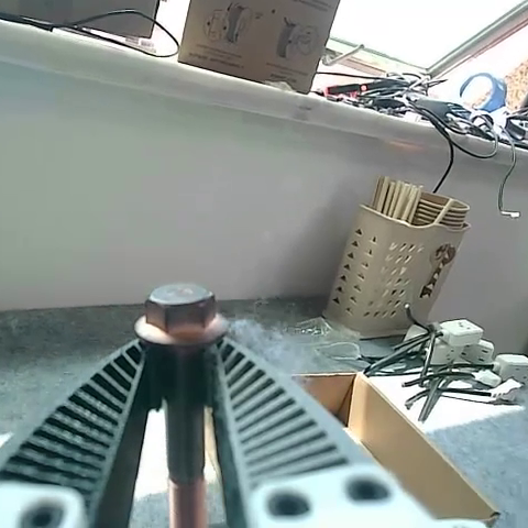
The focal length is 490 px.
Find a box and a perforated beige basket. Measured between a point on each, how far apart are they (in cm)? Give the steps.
Box: pixel (260, 41), depth ≈ 55.9 cm
Perforated beige basket: pixel (397, 263), depth ≈ 61.5 cm
Difference across the image ≈ 30.6 cm
Depth difference = 61.5 - 55.9 = 5.6 cm
Distance = √(difference across the image² + depth difference²) = √(30.6² + 5.6²) = 31.1 cm
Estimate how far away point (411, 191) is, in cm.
63.4
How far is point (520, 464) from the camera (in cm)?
46.2
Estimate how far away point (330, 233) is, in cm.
69.1
